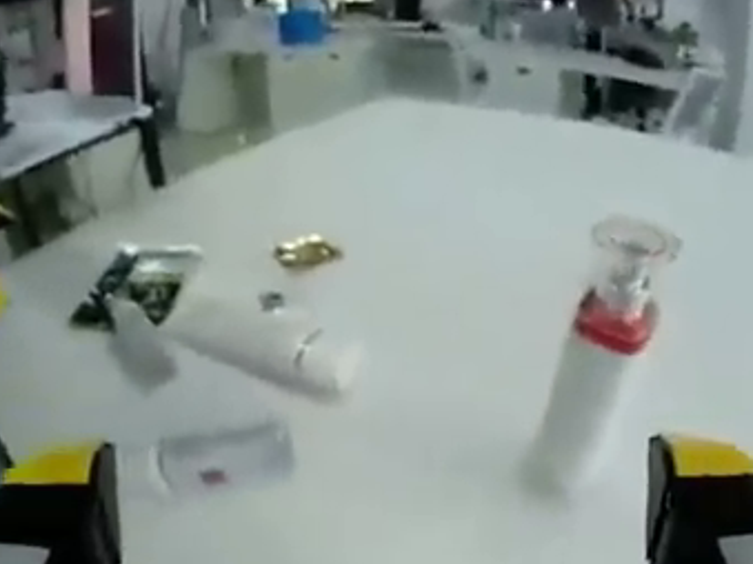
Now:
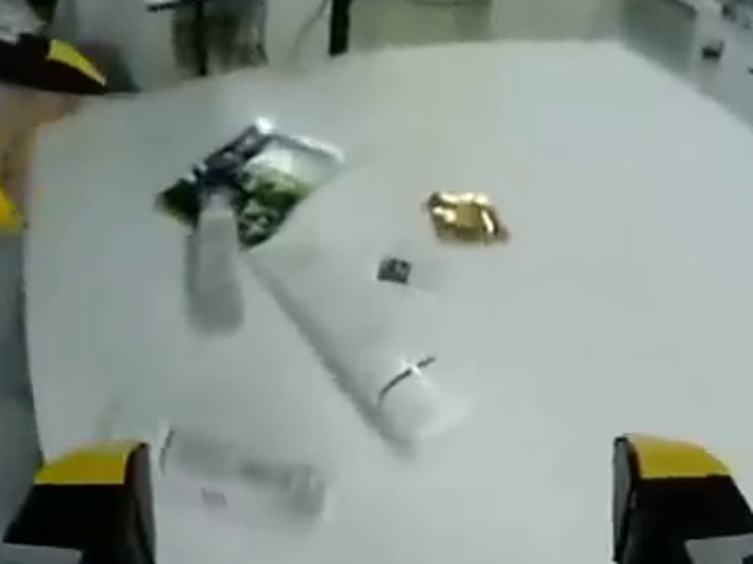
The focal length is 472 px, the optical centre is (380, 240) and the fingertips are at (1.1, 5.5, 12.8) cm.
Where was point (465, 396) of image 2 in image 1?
[360, 346]
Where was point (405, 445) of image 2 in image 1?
[330, 393]
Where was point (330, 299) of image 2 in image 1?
[234, 330]
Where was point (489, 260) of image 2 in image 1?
[337, 272]
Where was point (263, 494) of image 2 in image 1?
[251, 449]
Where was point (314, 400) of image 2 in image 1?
[250, 395]
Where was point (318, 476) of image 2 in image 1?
[281, 428]
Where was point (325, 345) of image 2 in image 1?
[242, 360]
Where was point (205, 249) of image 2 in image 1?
[128, 334]
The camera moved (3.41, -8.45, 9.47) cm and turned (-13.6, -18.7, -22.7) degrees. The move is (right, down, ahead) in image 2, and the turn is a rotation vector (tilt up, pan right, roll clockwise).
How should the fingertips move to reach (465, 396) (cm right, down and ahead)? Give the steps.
Match in image 1: (360, 346)
Lens distortion: small
Corrected for the turn = (360, 346) rotated by (13.6, 18.7, 22.7) degrees = (495, 250)
Shift in y = 250 − 396 = -146 px
Pixels from centre = 250 − 240 = 10 px
Depth = (focal length × move down − pixels from centre × move ahead) / shift = (472 × (-8.45) − 10 × 9.47) / (-146) = (-3988.4 − 94.7) / (-146) = -4083.1 / (-146) = 28.0 cm
Right of the camera ≈ 5.3 cm
Down from the camera ≈ 9.7 cm
From the fingertips = (right, down, depth) − fingertips = (5.3, 9.7, 28.0) − (1.1, 5.5, 12.8) = (4.2, 4.2, 15.2) cm
Is that point where the fingertips would close? no
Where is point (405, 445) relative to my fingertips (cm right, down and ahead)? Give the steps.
Match in image 1: (330, 393)
Lens distortion: small
Corrected for the turn = (330, 393) rotated by (13.6, 18.7, 22.7) degrees = (449, 278)
Shift in y = 278 − 445 = -167 px
Pixels from centre = 278 − 240 = 38 px
Depth = (focal length × move down − pixels from centre × move ahead) / shift = (472 × (-8.45) − 38 × 9.47) / (-167) = (-3988.4 − 359.86) / (-167) = -4348.26 / (-167) = 26.0 cm
Right of the camera ≈ 1.5 cm
Down from the camera ≈ 12.1 cm
From the fingertips = (right, down, depth) − fingertips = (1.5, 12.1, 26.0) − (1.1, 5.5, 12.8) = (0.4, 6.6, 13.2) cm
Is that point where the fingertips would close? no
